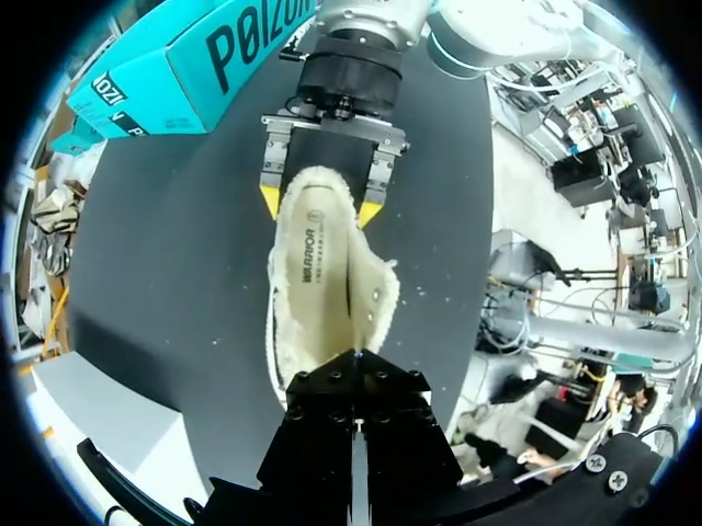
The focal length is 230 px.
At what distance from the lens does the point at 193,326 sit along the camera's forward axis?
8.09 inches

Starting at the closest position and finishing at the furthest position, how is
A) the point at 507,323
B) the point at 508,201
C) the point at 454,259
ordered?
the point at 454,259, the point at 507,323, the point at 508,201

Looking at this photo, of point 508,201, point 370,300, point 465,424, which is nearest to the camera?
point 370,300

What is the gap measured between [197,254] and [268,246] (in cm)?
8.4

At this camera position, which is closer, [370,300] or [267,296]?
[370,300]

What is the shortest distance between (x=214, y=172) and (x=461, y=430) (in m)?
1.678

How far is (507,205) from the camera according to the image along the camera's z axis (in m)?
1.296

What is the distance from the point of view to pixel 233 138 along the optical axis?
0.221 meters

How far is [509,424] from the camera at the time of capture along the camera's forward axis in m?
1.266

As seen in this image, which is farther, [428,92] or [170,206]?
[428,92]

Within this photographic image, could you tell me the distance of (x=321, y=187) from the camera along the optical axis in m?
0.217

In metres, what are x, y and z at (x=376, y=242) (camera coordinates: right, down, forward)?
(0.022, -0.030, 0.261)

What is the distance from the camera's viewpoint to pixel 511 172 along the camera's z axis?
134.5 cm

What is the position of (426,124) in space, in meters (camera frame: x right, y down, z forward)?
(0.103, -0.219, 0.289)

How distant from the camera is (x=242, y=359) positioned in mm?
218

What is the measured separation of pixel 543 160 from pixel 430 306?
2055 mm

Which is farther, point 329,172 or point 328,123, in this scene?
point 329,172

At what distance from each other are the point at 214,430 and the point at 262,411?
8.3 centimetres

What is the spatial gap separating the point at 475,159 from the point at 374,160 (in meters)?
0.225

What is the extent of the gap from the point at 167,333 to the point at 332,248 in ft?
0.727

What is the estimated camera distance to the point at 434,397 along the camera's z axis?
0.275 m

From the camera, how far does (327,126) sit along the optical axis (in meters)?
0.173

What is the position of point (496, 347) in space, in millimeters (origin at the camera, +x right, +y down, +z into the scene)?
(622, 353, 866)
